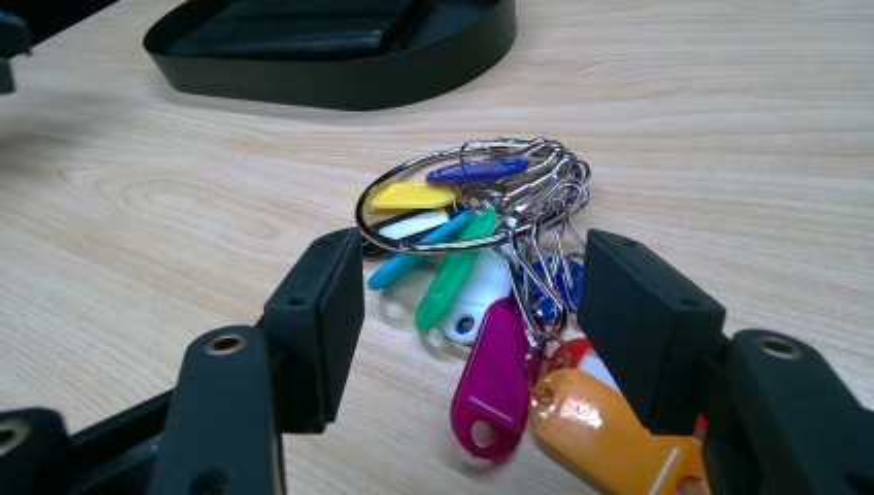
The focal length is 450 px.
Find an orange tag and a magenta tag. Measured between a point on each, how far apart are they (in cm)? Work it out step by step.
Orange tag: at (596, 427), depth ≈ 11.1 cm
Magenta tag: at (491, 376), depth ≈ 12.3 cm
Difference in the image plane ≈ 2.6 cm
Depth difference = 12.3 - 11.1 = 1.2 cm
Straight-line distance = √(difference in the image plane² + depth difference²) = √(2.6² + 1.2²) = 2.9 cm
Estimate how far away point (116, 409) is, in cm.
15.6
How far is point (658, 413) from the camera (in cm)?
7.5
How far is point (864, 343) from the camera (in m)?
0.12
